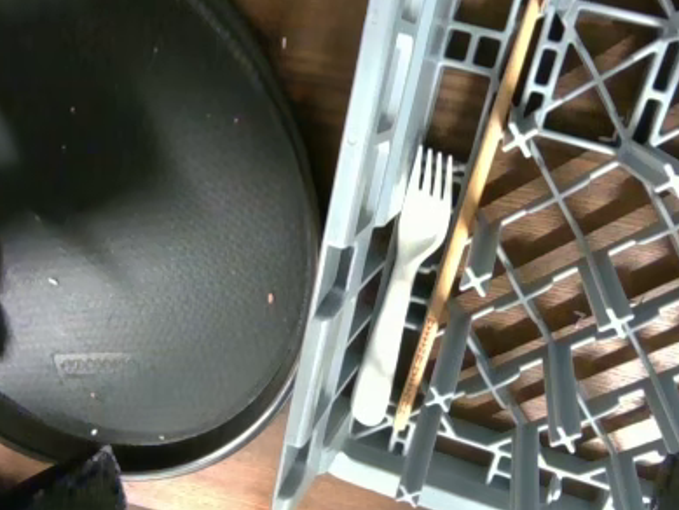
(1) Give the pixel coordinates of a round tray. Answer unknown if you can't see it.
Solution: x=81, y=220
(2) Estimate, in the real 3D scene, the distance from pixel x=493, y=128 to the white fork near x=404, y=290. I need it in centimeters. Answer unknown if you can't see it.
Solution: 9.1
(3) For this image, determine the depth of pixel x=269, y=350. I need it in centimeters.
Solution: 35.6
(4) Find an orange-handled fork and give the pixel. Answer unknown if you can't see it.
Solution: unknown
(5) Length of the straight line joining pixel x=229, y=88 and pixel x=241, y=275, in centimeters?
Solution: 10.7
